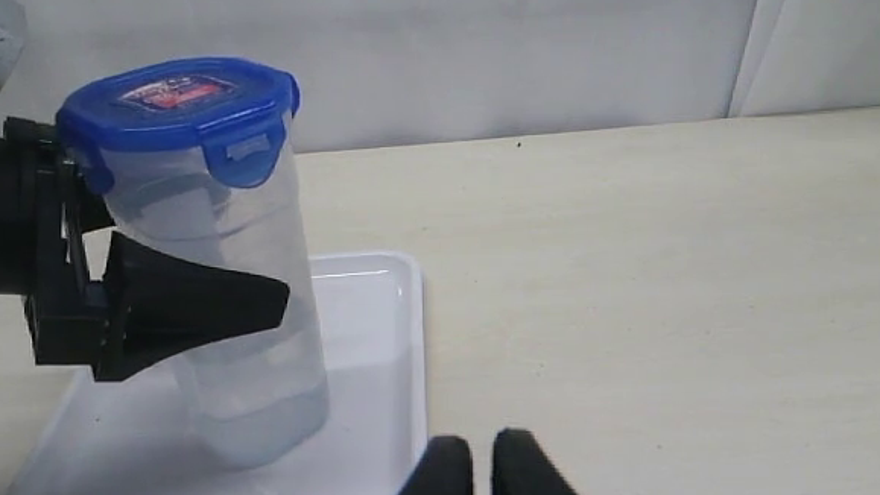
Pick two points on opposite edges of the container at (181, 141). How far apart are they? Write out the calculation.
Real span ≈ 18.9 cm
Opposite edges: (157, 66), (322, 423)
Span in pixels = sqrt((322 - 157)^2 + (423 - 66)^2) = 393 px
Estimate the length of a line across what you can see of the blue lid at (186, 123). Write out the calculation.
Real span ≈ 7.9 cm
Opposite edges: (58, 129), (283, 120)
Span in pixels = sqrt((283 - 58)^2 + (129 - 120)^2) = 225 px
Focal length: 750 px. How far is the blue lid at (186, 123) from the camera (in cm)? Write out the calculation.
Distance from the camera = focal length * real span / span in pixels = 750 * 7.9 / 225 = 26.3 cm
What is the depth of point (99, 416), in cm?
41.2
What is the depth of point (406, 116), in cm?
69.6
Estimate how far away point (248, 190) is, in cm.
28.9
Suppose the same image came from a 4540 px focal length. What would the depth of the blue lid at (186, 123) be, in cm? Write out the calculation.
Distance from the camera = focal length * real span / span in pixels = 4540 * 7.9 / 225 = 159.4 cm
